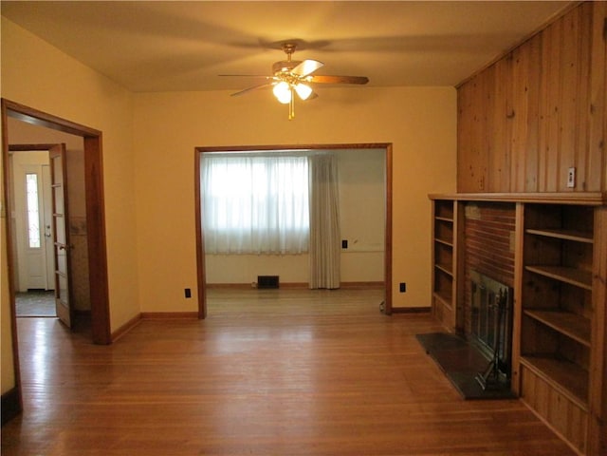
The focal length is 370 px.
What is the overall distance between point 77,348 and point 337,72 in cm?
374

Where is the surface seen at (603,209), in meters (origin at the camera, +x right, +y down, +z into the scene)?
(1.50, -0.09, 1.84)

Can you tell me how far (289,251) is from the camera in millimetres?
6066

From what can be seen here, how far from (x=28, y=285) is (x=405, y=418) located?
6.10 meters

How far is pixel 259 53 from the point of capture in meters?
3.17

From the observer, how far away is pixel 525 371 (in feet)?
8.37

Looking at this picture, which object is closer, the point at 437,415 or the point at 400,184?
the point at 437,415

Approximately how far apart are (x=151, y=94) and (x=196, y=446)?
3.73 meters

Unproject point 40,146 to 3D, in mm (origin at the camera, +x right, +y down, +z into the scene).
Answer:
(-3003, -925, 4215)

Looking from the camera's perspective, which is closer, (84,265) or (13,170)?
(84,265)

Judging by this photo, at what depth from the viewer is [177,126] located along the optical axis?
4340 millimetres

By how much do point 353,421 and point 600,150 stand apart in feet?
7.30

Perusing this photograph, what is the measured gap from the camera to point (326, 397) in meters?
2.65

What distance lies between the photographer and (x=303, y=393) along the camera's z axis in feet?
8.90

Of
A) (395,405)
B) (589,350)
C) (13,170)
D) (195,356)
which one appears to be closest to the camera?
(589,350)

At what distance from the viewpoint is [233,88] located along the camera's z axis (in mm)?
4199

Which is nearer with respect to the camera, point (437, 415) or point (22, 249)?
point (437, 415)

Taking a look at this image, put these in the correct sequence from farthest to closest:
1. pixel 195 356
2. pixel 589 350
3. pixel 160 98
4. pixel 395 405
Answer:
pixel 160 98
pixel 195 356
pixel 395 405
pixel 589 350

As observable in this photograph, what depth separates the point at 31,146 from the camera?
422 cm

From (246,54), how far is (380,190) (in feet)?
11.4

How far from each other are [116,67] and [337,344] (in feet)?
11.1

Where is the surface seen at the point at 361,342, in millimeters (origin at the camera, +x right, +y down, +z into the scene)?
(576, 1129, 3648)

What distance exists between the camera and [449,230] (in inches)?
170
